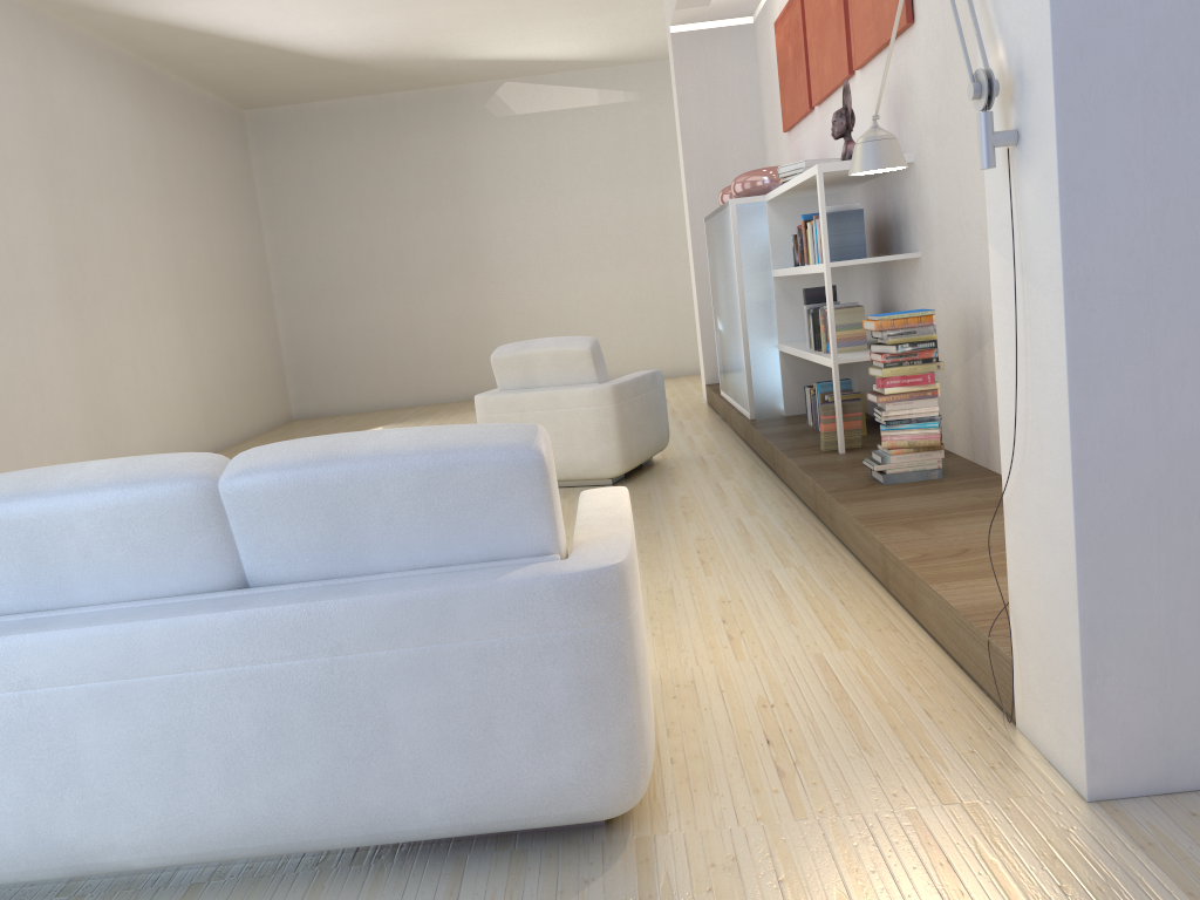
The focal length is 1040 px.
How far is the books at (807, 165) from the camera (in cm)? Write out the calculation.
Endpoints: (779, 172), (838, 158)
Actual span ≈ 36.1 cm
Span in pixels = sqrt((838 - 779)^2 + (172 - 158)^2) = 61 px
Distance = focal length * actual span / span in pixels = 1040 * 36.1 / 61 = 615.5 cm
